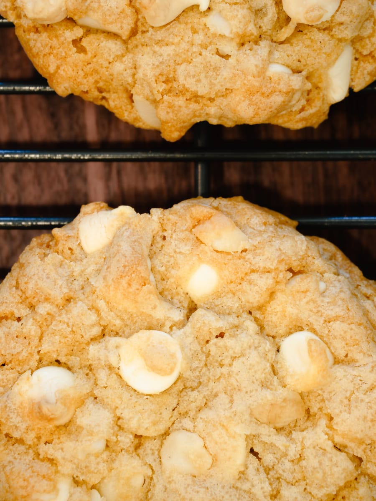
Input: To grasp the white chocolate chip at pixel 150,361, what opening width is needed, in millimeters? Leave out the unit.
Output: 10
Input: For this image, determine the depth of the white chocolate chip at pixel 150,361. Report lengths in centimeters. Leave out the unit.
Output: 12.6
